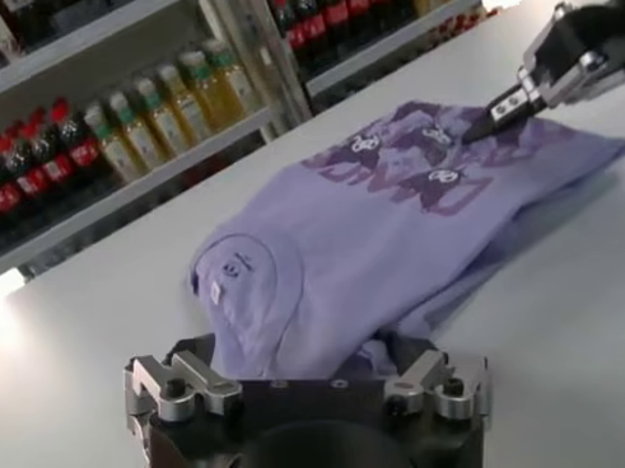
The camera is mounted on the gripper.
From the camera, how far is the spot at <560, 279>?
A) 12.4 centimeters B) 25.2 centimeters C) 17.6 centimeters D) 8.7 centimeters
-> B) 25.2 centimeters
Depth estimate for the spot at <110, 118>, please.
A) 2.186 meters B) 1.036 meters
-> B) 1.036 meters
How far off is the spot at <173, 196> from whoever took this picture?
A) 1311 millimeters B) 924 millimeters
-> A) 1311 millimeters
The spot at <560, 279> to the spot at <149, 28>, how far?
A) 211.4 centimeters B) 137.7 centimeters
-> B) 137.7 centimeters
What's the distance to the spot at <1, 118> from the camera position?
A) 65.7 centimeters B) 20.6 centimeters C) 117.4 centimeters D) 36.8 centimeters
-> C) 117.4 centimeters
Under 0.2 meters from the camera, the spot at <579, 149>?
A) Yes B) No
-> B) No
